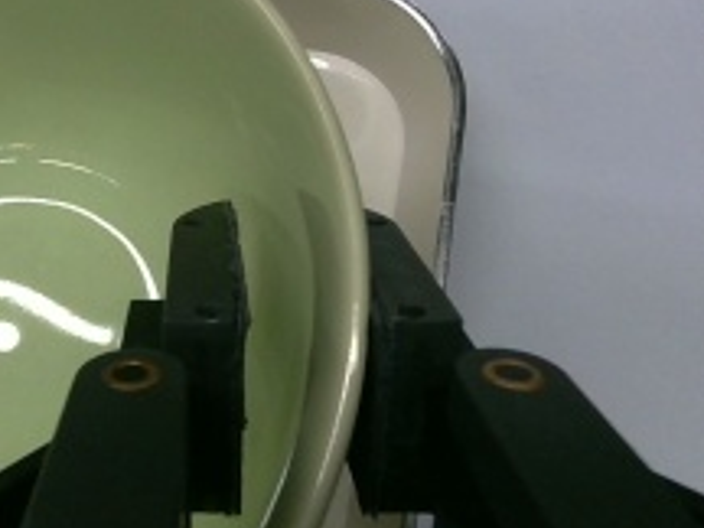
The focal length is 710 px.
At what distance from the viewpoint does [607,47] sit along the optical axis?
0.544 feet

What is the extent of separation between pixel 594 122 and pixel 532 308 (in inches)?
1.74

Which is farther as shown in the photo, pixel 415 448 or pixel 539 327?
pixel 539 327

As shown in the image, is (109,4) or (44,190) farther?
(44,190)

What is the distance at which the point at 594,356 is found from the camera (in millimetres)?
144

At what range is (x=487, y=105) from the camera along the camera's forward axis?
0.159 m

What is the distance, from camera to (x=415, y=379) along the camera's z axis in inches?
2.95

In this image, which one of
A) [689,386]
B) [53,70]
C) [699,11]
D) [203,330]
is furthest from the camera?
[699,11]

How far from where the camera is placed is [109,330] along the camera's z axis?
117 millimetres

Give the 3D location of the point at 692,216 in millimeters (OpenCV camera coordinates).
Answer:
(66, -10, 154)

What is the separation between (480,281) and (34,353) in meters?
0.085

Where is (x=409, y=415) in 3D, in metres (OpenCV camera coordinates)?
(0.005, 0.015, 0.076)

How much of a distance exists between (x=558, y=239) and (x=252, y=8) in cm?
9.4

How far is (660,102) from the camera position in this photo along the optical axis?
6.39 inches

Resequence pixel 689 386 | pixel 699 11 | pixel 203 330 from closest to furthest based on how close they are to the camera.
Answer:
pixel 203 330
pixel 689 386
pixel 699 11

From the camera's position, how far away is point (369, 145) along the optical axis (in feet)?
0.499

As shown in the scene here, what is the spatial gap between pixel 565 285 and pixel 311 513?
96 millimetres

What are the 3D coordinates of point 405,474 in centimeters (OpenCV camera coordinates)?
(0.5, 2.2, 7.8)

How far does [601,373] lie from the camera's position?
0.468 ft

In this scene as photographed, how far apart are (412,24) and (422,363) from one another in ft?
0.293

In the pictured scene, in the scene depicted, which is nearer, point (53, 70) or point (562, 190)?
point (53, 70)

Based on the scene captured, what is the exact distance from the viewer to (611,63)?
165 millimetres

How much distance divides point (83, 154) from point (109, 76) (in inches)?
0.85
